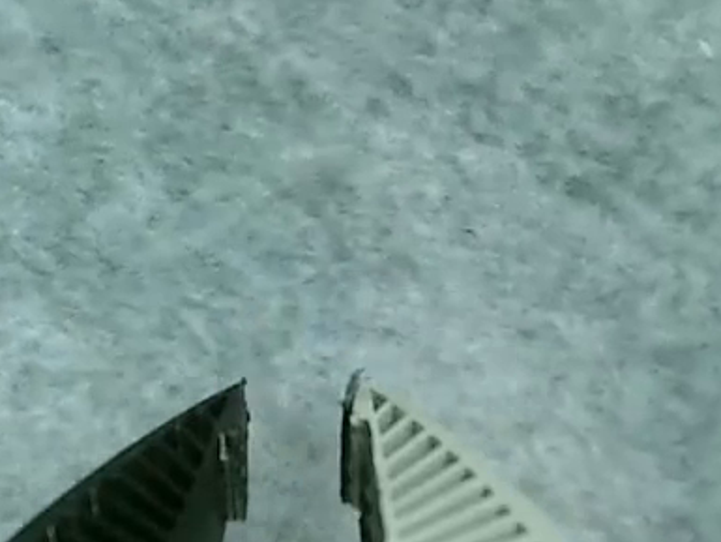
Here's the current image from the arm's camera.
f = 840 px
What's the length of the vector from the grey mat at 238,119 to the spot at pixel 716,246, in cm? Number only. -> 7.5
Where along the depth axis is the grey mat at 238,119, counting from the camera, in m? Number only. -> 0.126
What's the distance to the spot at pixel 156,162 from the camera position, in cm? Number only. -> 12.6
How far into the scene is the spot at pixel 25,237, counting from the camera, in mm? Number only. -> 126
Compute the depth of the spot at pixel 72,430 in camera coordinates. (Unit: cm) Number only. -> 13.1
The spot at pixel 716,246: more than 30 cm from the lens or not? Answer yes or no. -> No
